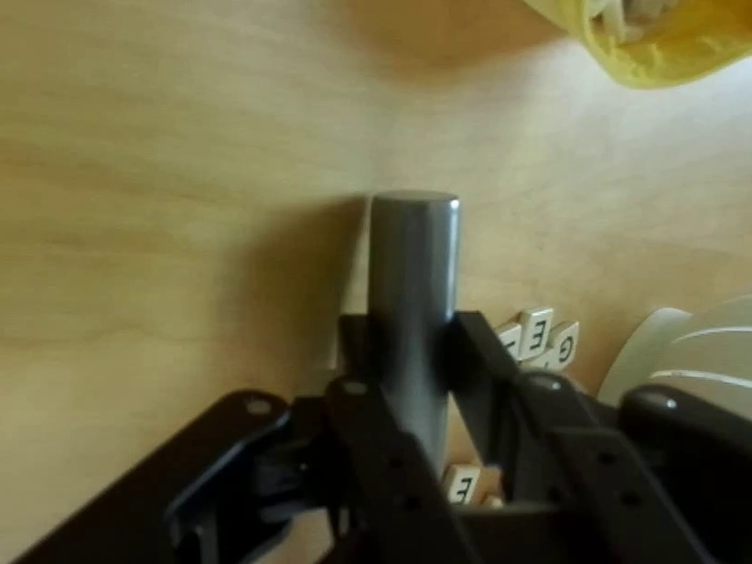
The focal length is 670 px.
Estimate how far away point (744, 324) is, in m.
0.282
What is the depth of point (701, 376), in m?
0.275
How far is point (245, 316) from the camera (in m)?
0.152
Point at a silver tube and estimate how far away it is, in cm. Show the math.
Position in the image: (413, 214)
Endpoints: (371, 330), (442, 332)
Size in pixels = sqrt((442 - 371)**2 + (332 - 330)**2) = 71 px
Actual size ~ 1.6 cm
Distance from the camera = focal length * actual size / size in pixels = 670 * 1.6 / 71 = 15.1 cm
